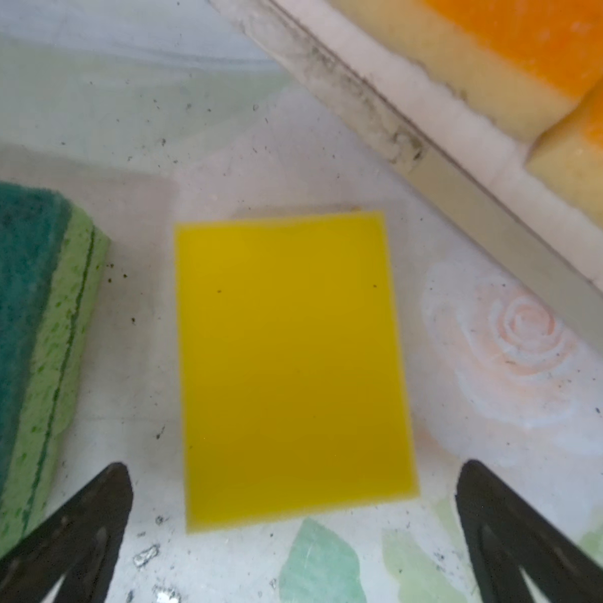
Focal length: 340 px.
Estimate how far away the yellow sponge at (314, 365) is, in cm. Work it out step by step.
Real size ~ 6.8 cm
Edges: (181, 379), (401, 356)
Size in pixels = sqrt((401 - 181)**2 + (379 - 356)**2) = 221 px
Depth = focal length * real size / size in pixels = 340 * 6.8 / 221 = 10.5 cm
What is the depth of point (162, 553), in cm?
12.0
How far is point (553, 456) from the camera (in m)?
0.139
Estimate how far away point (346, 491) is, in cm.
10.1
